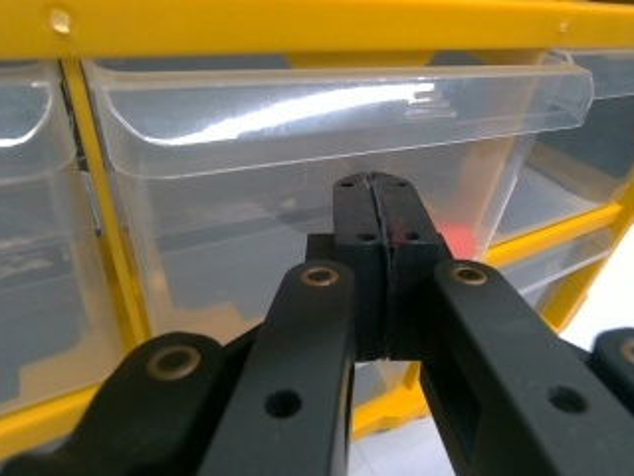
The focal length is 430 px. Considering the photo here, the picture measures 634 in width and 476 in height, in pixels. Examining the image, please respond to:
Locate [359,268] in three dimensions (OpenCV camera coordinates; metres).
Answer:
(0.009, 0.006, 0.090)

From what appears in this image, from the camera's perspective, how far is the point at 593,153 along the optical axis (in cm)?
18.6

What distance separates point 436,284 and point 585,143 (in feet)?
0.481

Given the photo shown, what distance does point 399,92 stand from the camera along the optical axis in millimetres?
105

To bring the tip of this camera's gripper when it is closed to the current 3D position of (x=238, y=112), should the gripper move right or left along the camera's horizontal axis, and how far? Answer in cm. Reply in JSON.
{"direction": "left", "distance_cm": 2.8}

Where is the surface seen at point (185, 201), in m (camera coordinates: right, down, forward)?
(-0.030, -0.008, 0.101)

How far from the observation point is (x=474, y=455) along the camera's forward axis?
0.064 meters

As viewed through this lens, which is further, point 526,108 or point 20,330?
point 526,108

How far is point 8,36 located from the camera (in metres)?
0.068

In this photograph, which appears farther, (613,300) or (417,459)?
(613,300)

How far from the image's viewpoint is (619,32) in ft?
0.445

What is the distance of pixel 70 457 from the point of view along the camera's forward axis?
4.9 centimetres

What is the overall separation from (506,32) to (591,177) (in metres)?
0.117

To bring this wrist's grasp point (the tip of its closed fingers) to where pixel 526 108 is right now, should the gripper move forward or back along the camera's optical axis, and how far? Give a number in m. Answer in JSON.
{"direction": "forward", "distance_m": 0.020}

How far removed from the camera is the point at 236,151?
0.298 feet

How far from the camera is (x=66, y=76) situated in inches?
2.96

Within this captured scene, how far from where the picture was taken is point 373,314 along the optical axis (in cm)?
9.3

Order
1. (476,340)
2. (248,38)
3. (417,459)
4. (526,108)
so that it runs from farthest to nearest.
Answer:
1. (417,459)
2. (526,108)
3. (248,38)
4. (476,340)

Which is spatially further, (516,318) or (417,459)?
(417,459)

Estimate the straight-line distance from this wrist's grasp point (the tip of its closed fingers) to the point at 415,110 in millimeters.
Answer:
31

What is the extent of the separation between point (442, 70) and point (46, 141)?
0.296 feet

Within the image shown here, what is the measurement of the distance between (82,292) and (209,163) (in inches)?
1.81

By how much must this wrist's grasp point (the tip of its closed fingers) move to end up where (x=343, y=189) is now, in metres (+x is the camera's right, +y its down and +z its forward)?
(-0.005, -0.008, 0.008)

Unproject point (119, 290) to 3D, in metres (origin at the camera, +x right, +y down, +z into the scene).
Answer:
(-0.049, 0.013, 0.111)

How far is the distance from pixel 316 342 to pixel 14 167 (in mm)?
54

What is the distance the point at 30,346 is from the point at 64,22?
74mm

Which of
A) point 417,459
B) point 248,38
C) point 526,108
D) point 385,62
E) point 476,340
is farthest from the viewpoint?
point 417,459
